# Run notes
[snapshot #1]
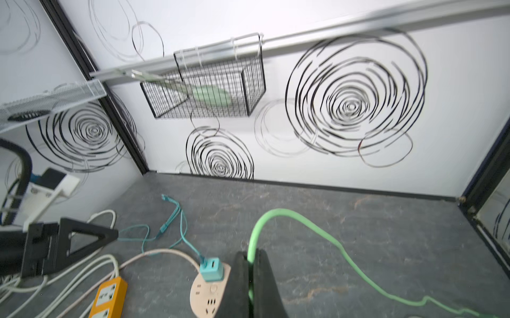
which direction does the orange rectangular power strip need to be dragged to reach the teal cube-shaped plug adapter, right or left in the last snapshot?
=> right
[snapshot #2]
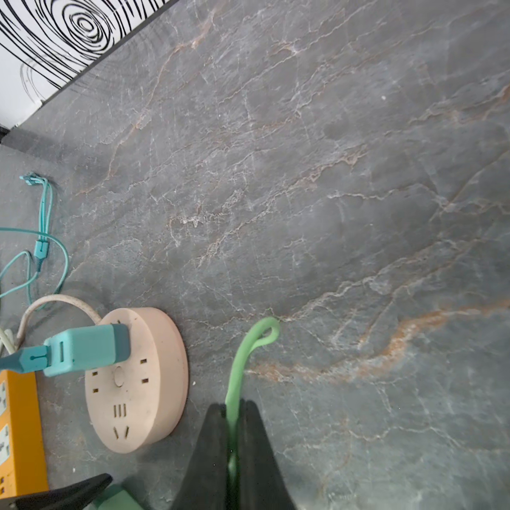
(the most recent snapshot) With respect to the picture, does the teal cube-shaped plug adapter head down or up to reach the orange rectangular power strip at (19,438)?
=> down
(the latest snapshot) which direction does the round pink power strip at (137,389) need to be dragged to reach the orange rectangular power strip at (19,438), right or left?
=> left
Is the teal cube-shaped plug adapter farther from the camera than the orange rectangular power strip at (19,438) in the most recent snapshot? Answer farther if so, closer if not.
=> closer
